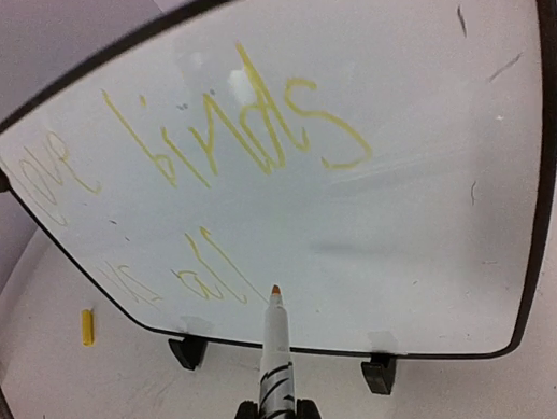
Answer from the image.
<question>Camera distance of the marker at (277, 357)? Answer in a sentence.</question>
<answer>Relative to the camera, the marker at (277, 357) sits at a depth of 4 inches.</answer>
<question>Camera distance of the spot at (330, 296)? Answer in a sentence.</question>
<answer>Relative to the camera, the spot at (330, 296) sits at a depth of 7 inches.</answer>
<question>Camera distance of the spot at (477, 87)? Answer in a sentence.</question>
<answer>Relative to the camera, the spot at (477, 87) sits at a depth of 4 inches.</answer>
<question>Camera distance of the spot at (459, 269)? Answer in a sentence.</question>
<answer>Relative to the camera, the spot at (459, 269) sits at a depth of 6 inches.</answer>
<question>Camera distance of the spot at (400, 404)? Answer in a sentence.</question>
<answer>Relative to the camera, the spot at (400, 404) sits at a depth of 8 inches.</answer>
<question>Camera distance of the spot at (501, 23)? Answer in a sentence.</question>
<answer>Relative to the camera, the spot at (501, 23) sits at a depth of 3 inches.</answer>
